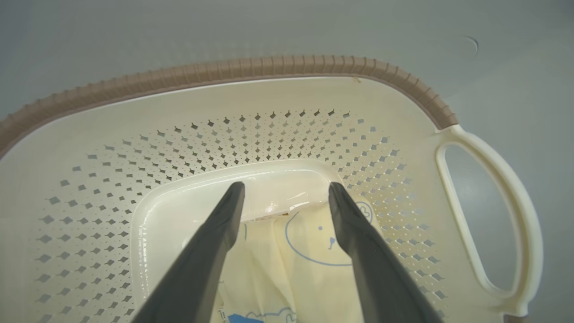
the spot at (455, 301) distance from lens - 5.4 in
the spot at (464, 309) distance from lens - 5.2 in
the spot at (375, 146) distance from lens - 7.1 in
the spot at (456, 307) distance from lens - 5.4 in
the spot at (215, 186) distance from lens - 10.0 in
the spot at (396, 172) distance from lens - 6.9 in
